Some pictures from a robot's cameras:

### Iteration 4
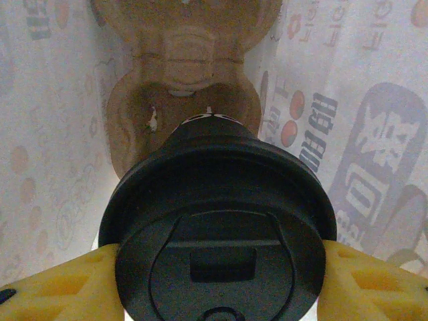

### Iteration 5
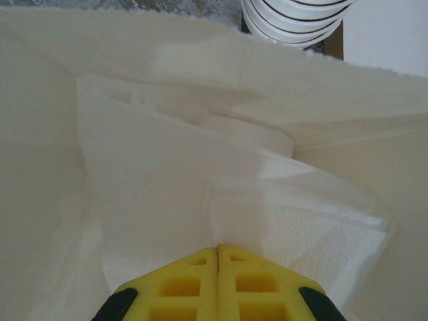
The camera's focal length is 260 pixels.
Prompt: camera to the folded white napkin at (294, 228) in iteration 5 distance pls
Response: About 8.9 cm

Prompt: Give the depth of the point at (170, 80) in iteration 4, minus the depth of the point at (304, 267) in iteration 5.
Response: 6.7 cm

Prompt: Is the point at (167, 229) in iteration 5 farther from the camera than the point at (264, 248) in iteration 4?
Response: Yep

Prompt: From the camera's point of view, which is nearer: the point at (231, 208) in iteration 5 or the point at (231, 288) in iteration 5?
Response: The point at (231, 288) in iteration 5

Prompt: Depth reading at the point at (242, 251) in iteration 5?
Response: About 8.6 cm

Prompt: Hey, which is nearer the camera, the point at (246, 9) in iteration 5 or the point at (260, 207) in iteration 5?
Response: The point at (260, 207) in iteration 5

